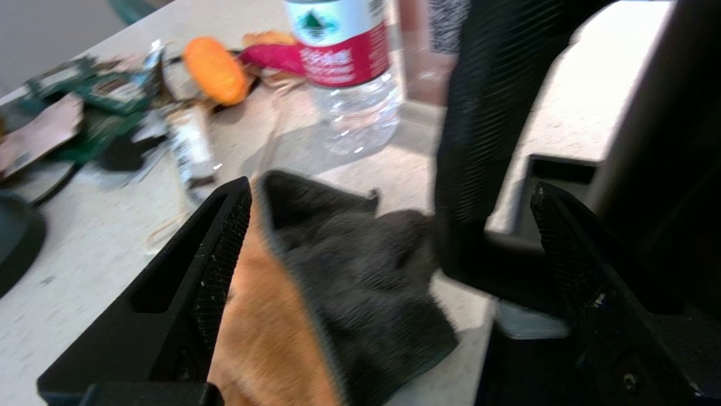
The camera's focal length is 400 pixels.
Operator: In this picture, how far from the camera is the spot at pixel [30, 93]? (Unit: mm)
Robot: 453 millimeters from the camera.
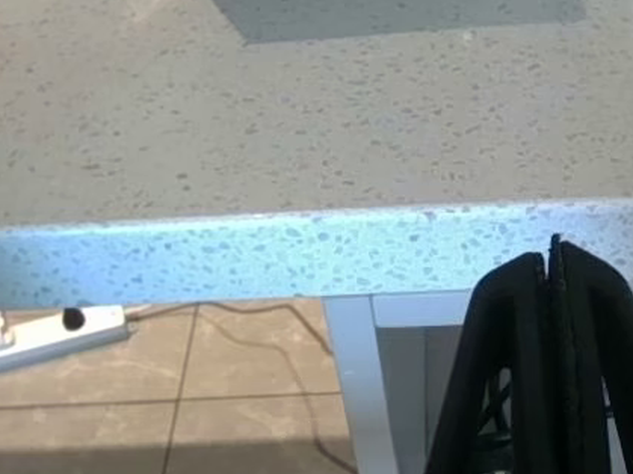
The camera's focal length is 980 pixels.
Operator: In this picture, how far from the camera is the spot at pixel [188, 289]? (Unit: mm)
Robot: 359 millimeters from the camera.
